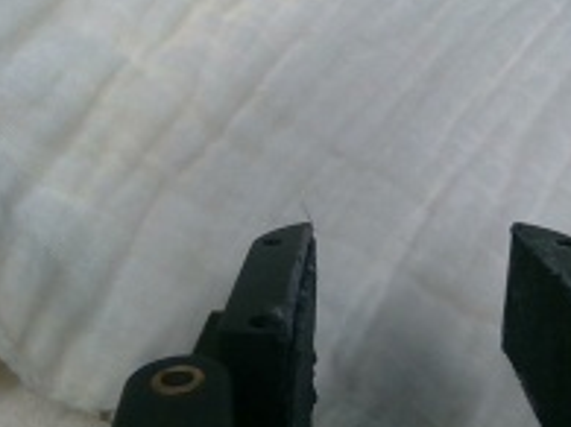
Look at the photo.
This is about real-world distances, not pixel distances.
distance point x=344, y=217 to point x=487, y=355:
0.042 meters
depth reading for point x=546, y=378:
0.081 meters
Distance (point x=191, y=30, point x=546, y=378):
0.120 meters
